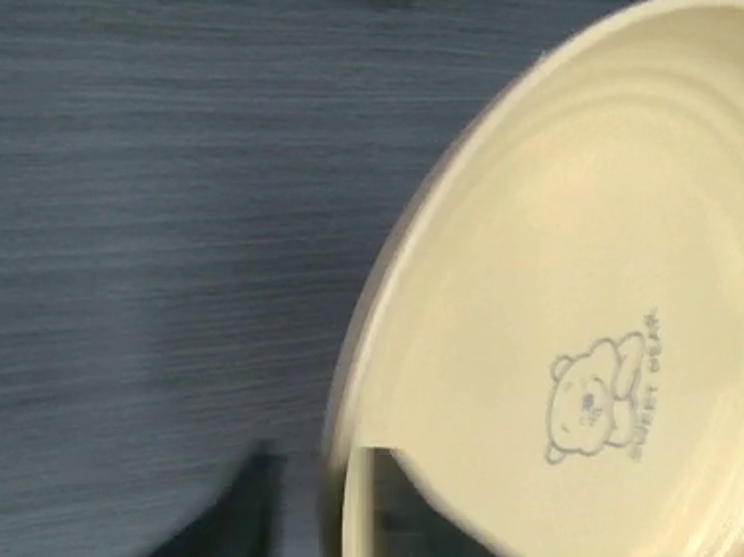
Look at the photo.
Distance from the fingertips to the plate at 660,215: 12 centimeters.
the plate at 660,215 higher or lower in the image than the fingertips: Higher.
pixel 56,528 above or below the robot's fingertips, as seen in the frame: Below.
